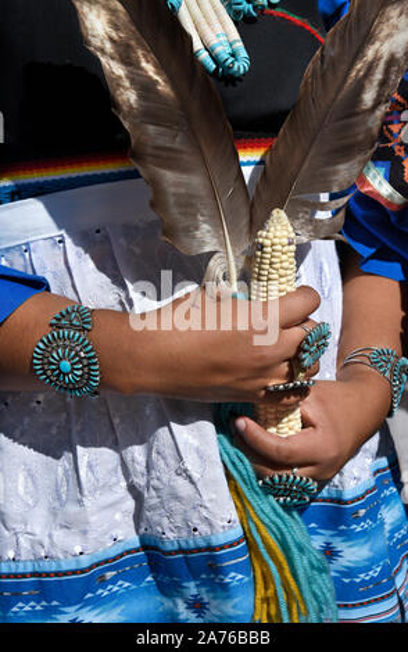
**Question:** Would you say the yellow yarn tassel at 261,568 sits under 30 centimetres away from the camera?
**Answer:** No.

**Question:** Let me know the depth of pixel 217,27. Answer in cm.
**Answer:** Around 55.9 centimetres.

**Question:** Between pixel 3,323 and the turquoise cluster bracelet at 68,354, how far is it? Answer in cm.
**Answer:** Around 5.0 centimetres.

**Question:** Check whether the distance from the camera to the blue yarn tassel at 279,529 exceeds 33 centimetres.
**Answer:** Yes.

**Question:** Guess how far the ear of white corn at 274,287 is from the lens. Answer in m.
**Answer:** Around 0.547 metres.

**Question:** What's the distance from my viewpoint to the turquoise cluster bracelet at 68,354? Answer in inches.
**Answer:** Around 20.8 inches.

